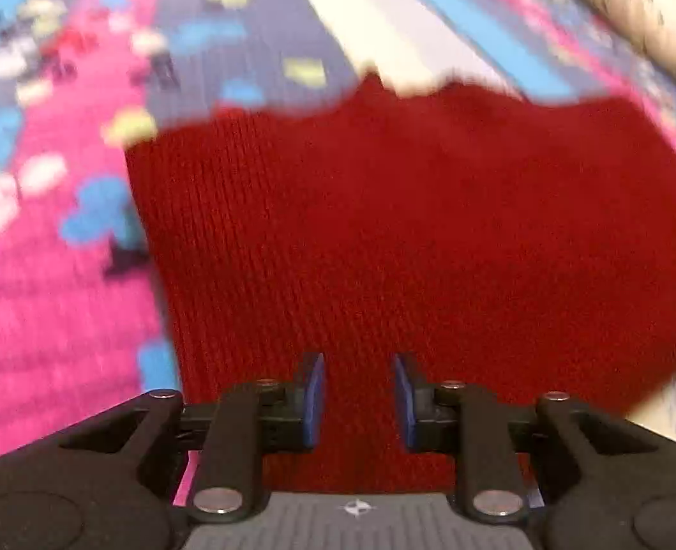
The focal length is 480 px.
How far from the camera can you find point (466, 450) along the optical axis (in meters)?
0.075

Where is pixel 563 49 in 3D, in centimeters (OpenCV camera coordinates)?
(36.7, -36.6, 65.1)

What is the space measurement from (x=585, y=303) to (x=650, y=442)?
236mm

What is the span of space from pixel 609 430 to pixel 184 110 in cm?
37.7

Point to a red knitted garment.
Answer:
(427, 230)

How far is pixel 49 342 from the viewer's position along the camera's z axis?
220 mm

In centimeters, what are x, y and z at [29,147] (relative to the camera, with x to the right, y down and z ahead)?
(-24.3, -9.5, 30.5)

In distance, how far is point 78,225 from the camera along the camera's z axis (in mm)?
271

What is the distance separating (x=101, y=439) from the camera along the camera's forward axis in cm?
8.0

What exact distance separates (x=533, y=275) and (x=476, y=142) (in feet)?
0.446

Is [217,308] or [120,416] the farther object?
[217,308]

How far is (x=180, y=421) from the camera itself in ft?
0.294

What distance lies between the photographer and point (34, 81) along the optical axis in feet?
1.179

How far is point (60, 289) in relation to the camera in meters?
0.241

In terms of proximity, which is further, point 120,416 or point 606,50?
point 606,50

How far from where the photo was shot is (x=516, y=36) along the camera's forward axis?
62.8cm

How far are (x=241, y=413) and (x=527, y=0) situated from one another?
1.024 m

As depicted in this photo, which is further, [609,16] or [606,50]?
[609,16]
